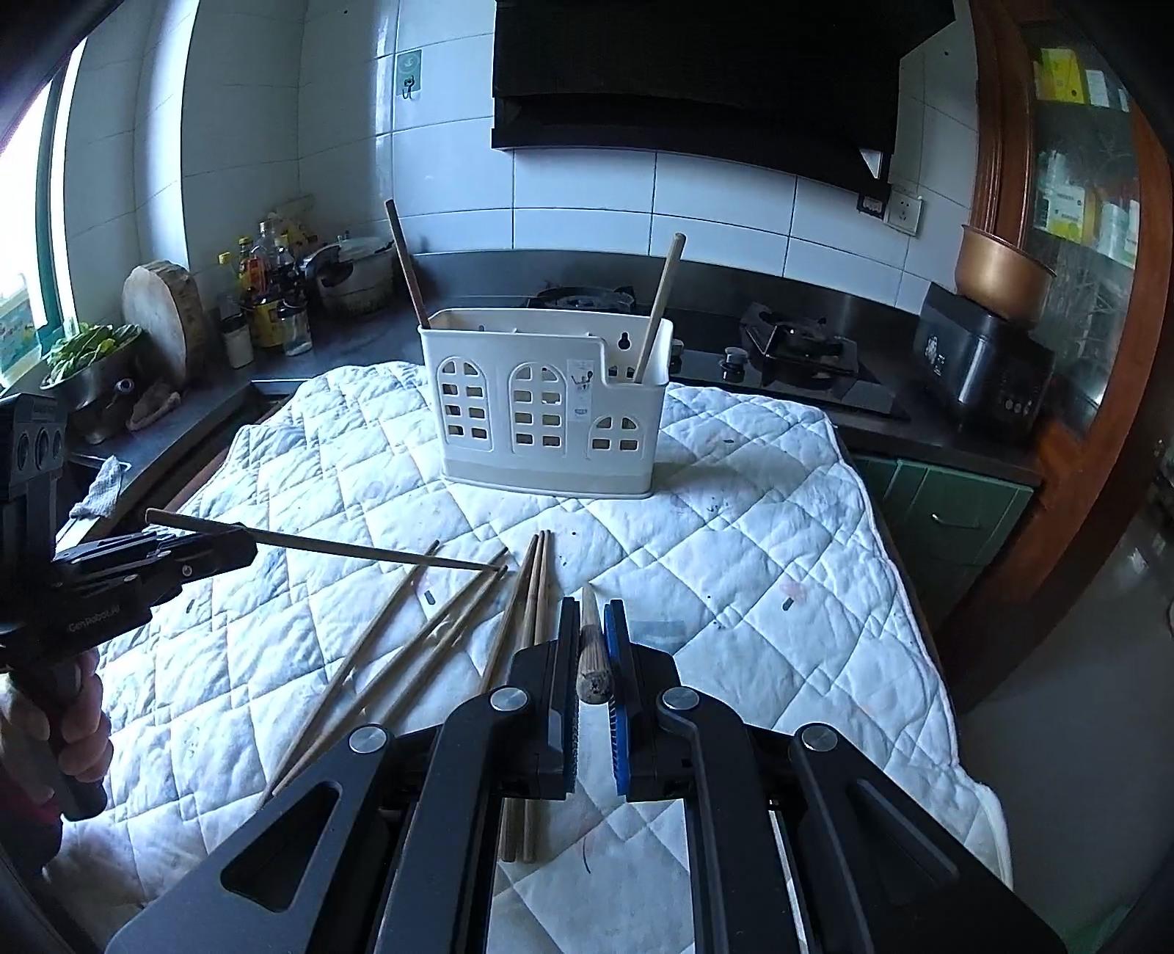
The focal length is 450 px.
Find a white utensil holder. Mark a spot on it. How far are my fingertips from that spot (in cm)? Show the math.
Where the fingertips would meet: pixel (588, 624), depth ≈ 12.9 cm
White utensil holder: pixel (540, 405), depth ≈ 34.0 cm
Ahead = object depth - fingertip depth = 34.0 - 12.9 = 21.1 cm
Right of the fingertips ≈ -3.5 cm
Down from the fingertips ≈ -10.9 cm
Distance = √(ahead² + right² + down²) = √(21.1² + (-3.5)² + (-10.9)²) = 24.0 cm
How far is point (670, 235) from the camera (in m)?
0.91
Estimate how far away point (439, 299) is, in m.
1.01
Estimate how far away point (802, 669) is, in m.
0.26
